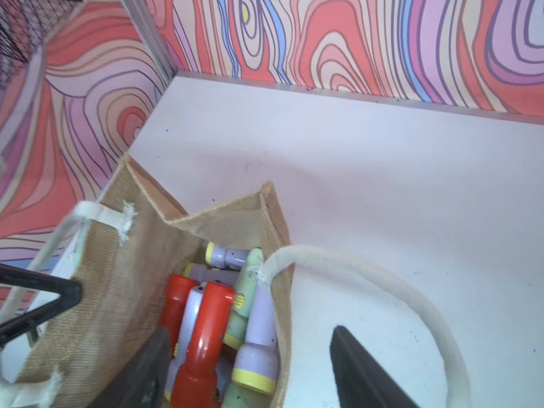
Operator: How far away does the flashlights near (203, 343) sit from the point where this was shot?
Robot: approximately 262 mm
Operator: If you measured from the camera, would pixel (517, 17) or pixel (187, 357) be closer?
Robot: pixel (187, 357)
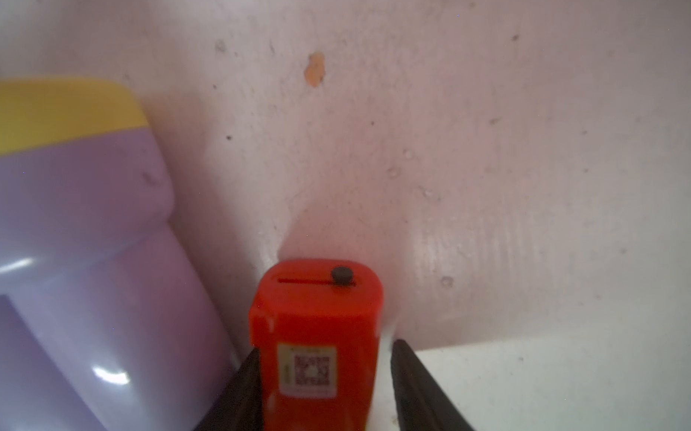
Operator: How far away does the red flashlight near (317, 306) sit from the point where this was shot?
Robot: approximately 67 mm
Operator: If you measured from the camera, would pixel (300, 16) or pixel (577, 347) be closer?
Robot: pixel (300, 16)
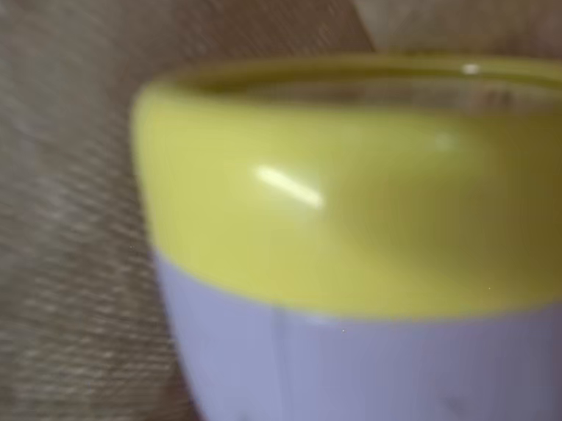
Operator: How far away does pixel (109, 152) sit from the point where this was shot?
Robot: approximately 90 mm
